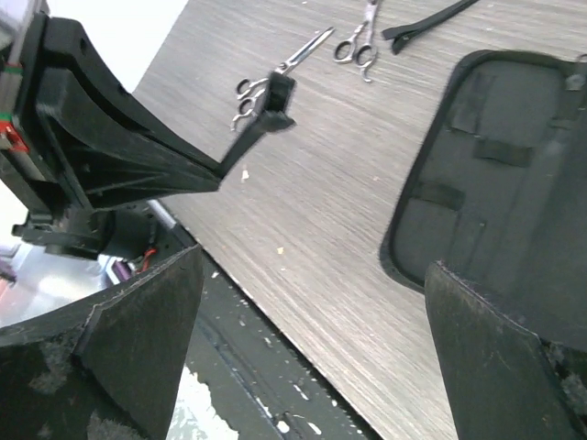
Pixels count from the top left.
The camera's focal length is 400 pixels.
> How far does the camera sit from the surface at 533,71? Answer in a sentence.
In camera coordinates, the surface at 533,71 has a depth of 31.0 centimeters.
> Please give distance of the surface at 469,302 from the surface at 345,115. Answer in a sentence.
The actual distance between the surface at 469,302 and the surface at 345,115 is close to 34.0 centimeters.
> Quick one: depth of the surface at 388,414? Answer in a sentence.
Seen from the camera, the surface at 388,414 lies at a depth of 31.7 centimeters.
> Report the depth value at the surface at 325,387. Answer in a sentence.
In camera coordinates, the surface at 325,387 has a depth of 35.6 centimeters.
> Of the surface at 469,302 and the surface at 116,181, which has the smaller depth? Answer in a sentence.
Out of the surface at 469,302 and the surface at 116,181, closest to the camera is the surface at 469,302.
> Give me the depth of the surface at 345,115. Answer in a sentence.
The surface at 345,115 appears at a camera distance of 41.4 centimeters.
